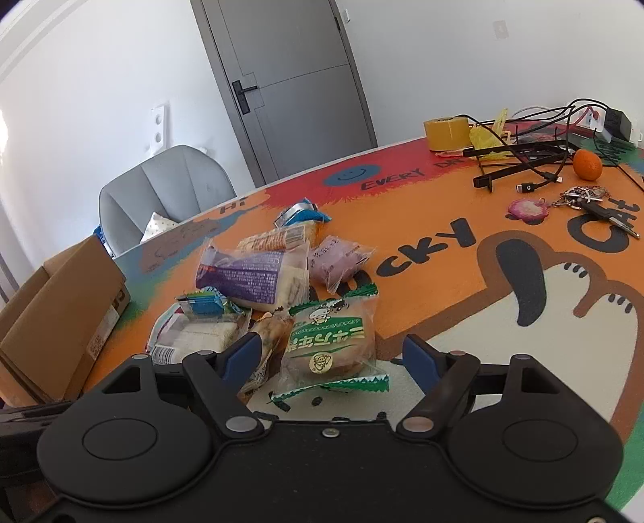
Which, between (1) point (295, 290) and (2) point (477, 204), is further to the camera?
(2) point (477, 204)

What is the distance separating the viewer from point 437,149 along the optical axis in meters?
0.43

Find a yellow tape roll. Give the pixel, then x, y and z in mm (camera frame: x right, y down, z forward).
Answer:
(447,134), at (178, -200, 405)

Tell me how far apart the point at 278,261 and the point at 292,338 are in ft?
0.21

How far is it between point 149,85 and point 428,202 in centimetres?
186.3

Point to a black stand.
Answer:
(523, 157)

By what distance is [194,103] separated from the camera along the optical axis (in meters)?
1.45

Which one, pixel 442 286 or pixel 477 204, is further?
pixel 477 204

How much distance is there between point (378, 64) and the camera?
1273 millimetres

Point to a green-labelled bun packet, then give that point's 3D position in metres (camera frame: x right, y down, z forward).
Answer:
(330,342), at (0.000, 0.039, 0.149)

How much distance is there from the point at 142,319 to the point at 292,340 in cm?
20.4

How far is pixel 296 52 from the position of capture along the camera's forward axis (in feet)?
4.73

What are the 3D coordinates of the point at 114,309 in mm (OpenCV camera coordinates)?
(-240, 49, 268)

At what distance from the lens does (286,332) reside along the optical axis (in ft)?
0.59

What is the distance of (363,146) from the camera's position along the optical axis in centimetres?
181.9

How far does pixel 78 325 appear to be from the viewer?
20.5cm

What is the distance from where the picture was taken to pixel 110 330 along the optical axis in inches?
10.08

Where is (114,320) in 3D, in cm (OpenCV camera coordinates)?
(-23.9, 6.1, 26.4)

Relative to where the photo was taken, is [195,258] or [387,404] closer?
[387,404]

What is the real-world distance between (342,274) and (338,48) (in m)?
1.83

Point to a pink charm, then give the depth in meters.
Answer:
(527, 209), 0.227 meters
